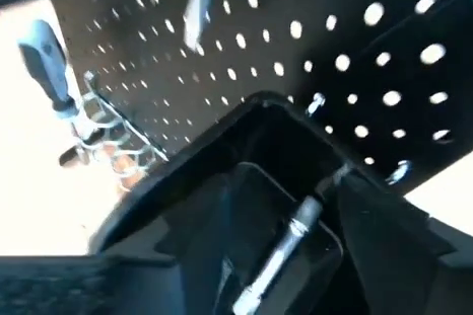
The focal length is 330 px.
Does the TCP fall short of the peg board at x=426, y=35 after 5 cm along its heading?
No.
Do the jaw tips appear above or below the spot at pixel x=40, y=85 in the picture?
Below.
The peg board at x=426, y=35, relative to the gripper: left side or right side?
Right.
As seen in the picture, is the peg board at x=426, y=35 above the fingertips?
Yes.
